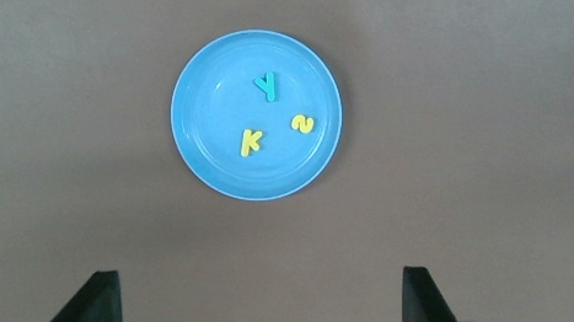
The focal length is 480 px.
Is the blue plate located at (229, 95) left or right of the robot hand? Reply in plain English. Left for the blue plate located at (229, 95).
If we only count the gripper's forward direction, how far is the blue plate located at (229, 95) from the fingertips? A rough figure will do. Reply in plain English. 406 millimeters ahead.
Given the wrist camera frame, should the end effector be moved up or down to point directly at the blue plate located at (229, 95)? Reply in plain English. Up, in the image.
